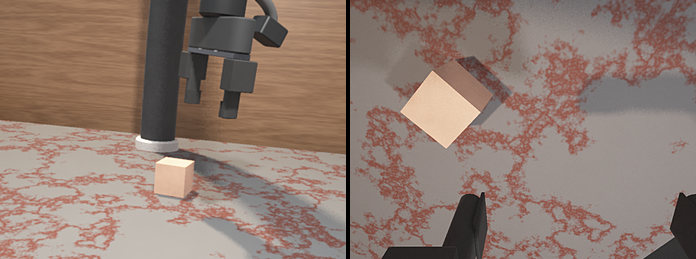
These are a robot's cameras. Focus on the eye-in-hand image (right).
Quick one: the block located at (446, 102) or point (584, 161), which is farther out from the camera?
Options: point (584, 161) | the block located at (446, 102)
point (584, 161)
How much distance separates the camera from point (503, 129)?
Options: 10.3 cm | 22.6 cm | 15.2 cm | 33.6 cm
22.6 cm
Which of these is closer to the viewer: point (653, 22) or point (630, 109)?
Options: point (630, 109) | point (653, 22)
point (653, 22)
